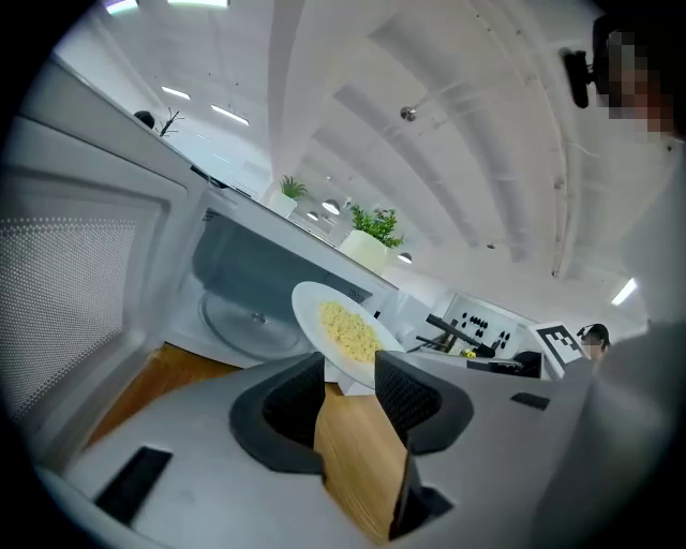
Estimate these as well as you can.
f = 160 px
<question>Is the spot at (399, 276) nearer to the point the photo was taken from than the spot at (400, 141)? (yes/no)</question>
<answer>No.</answer>
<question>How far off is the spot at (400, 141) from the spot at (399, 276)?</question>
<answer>463 cm.</answer>
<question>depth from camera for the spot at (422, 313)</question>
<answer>30 cm.</answer>
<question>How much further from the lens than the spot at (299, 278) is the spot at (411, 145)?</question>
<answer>201 cm.</answer>
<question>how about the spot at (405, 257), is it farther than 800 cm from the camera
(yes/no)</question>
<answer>No.</answer>
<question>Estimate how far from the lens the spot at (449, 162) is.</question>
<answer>238 cm.</answer>
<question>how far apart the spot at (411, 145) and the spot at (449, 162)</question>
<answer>80 cm.</answer>
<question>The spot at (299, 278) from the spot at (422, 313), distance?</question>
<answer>35 cm.</answer>
